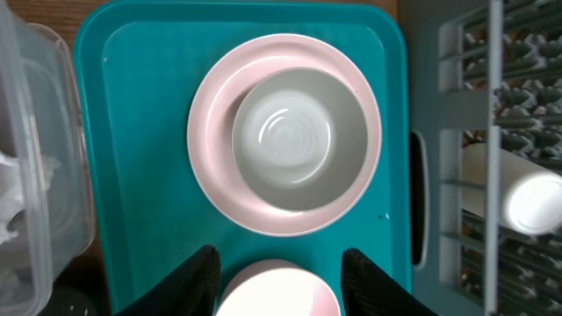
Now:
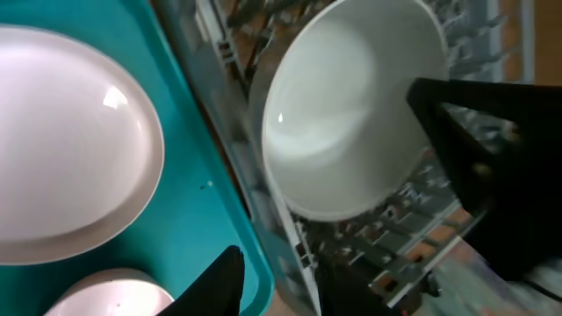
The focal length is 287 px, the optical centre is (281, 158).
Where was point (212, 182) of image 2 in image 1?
[389, 216]
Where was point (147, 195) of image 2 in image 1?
[344, 205]
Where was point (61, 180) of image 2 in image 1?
[285, 166]
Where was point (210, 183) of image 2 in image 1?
[387, 216]
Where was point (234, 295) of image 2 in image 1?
on the gripper
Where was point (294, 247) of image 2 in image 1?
[487, 312]
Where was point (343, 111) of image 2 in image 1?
out of view
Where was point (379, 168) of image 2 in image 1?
out of view
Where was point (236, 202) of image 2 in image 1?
[407, 242]
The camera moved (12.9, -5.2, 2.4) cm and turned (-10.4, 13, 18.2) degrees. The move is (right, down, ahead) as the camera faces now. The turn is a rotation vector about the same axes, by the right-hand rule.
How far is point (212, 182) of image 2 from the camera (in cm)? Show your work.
Match in image 1: (389, 216)
Lens distortion: small
Without the rotation = (389, 216) rotated by (10.4, -13, -18.2) degrees = (323, 138)
Disparity in x = 323 - 212 = 111 px
Pixels from centre = 323 - 281 = 42 px
Depth = (focal length · move right - pixels from centre · move ahead) / disparity = (287 · 12.9 - 42 · 2.4) / 111 = (3702.3 - 100.8) / 111 = 3601.5 / 111 = 32.4 cm
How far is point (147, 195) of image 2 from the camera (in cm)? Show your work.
Match in image 1: (344, 205)
Lens distortion: small
Without the rotation = (344, 205) rotated by (10.4, -13, -18.2) degrees = (282, 141)
Disparity in x = 282 - 147 = 135 px
Pixels from centre = 282 - 281 = 1 px
Depth = (focal length · move right - pixels from centre · move ahead) / disparity = (287 · 12.9 - 1 · 2.4) / 135 = (3702.3 - 2.4) / 135 = 3699.9 / 135 = 27.4 cm
